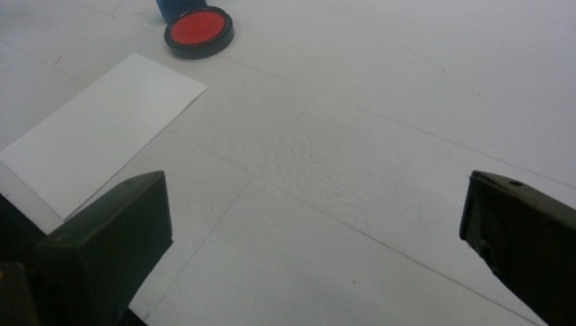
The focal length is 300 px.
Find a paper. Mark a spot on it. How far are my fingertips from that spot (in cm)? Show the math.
Where the fingertips would meet: pixel (310, 179), depth ≈ 11.2 cm
Paper: pixel (72, 152), depth ≈ 23.5 cm
Ahead = object depth − fingertip depth = 23.5 − 11.2 = 12.3 cm
Right of the fingertips ≈ -18.1 cm
Down from the fingertips ≈ -1.4 cm
Distance = √(ahead² + right² + down²) = √(12.3² + (-18.1)² + (-1.4)²) = 21.9 cm
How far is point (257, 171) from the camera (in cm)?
21.0
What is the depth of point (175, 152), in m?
0.226
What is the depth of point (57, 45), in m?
0.318
